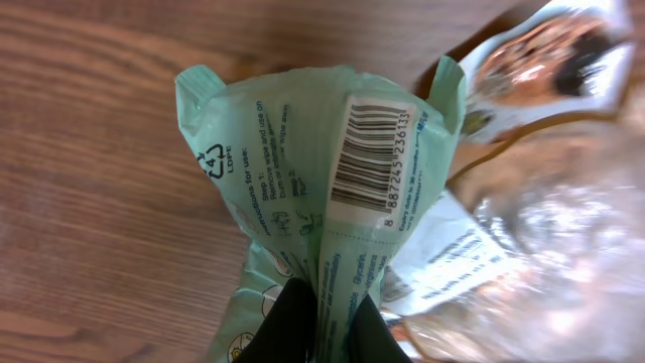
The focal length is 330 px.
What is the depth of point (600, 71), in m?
0.130
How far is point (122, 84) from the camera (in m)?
0.145
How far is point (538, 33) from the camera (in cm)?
12.8
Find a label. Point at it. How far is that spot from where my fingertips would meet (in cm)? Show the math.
Where the fingertips would meet: at (320, 298), depth: about 9.5 cm
Label: at (450, 258), depth: about 15.2 cm
Ahead = object depth - fingertip depth = 15.2 - 9.5 = 5.7 cm
Right of the fingertips: about 6.0 cm
Down from the fingertips: about 0.2 cm
Total distance = sqrt(ahead^2 + right^2 + down^2) = sqrt(5.7^2 + 6.0^2 + 0.2^2) = 8.3 cm
